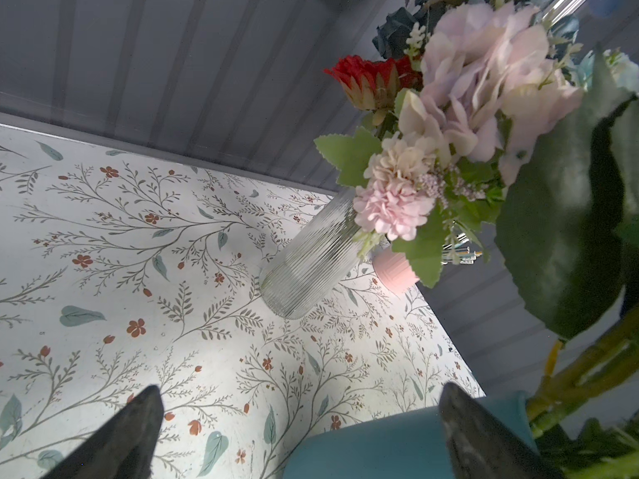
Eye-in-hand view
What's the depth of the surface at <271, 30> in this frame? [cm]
37.2 centimetres
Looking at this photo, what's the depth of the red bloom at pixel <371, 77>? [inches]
8.6 inches
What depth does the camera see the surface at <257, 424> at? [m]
0.272 metres
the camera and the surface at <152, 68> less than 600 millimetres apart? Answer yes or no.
yes
